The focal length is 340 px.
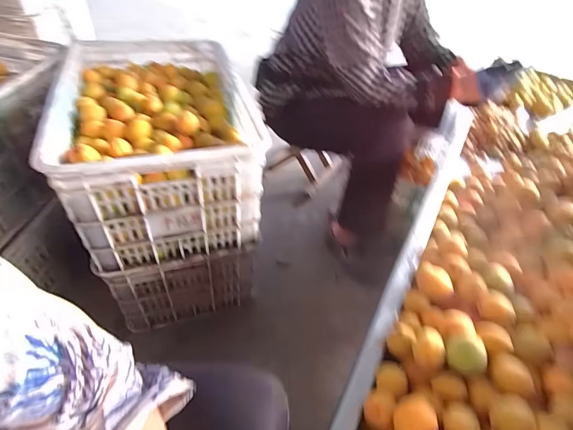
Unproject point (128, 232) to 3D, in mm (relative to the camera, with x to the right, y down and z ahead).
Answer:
(-293, 33, 624)

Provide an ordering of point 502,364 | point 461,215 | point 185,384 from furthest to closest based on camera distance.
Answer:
1. point 461,215
2. point 502,364
3. point 185,384

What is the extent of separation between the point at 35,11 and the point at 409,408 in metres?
2.146

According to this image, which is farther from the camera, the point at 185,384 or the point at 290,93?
the point at 290,93

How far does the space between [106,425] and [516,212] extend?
2.323ft

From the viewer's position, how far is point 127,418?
0.943 ft

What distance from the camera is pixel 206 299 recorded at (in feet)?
2.853

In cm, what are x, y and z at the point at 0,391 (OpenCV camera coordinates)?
(-18.4, 11.3, 21.5)

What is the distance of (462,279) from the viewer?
1.648 feet

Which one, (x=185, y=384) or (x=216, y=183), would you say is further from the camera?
(x=216, y=183)

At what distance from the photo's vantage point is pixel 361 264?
1.038m

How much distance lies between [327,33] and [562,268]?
0.695 metres

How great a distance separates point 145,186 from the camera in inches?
21.48

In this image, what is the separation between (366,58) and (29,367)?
833 mm

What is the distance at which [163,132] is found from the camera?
63.6cm

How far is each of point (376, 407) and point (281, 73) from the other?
0.898m

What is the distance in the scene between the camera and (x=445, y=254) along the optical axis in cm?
55.6

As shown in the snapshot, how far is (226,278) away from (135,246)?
0.257 metres

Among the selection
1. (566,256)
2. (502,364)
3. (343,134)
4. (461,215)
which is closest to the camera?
(502,364)

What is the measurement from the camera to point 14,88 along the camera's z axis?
2.087ft

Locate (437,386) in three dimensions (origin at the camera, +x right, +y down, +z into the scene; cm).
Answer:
(17.5, 19.9, 38.9)

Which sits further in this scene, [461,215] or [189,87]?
[189,87]

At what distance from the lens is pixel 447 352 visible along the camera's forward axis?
398 mm
